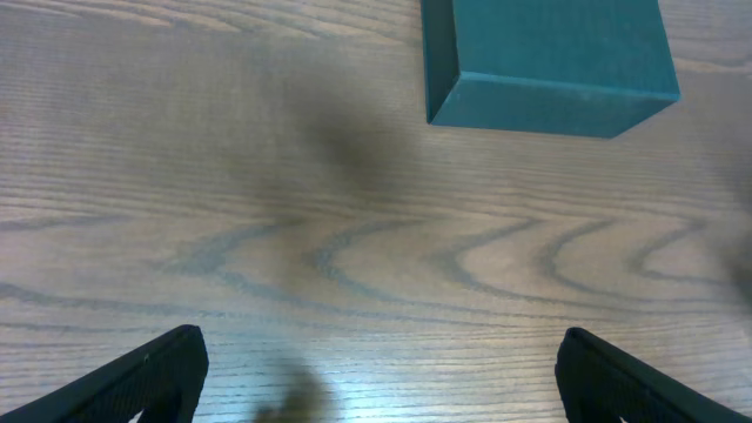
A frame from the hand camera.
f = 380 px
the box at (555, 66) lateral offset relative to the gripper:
right 14 centimeters
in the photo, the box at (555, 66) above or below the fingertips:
above
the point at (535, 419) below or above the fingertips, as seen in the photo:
below
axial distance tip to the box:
25 centimeters
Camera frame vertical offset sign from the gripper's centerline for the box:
up
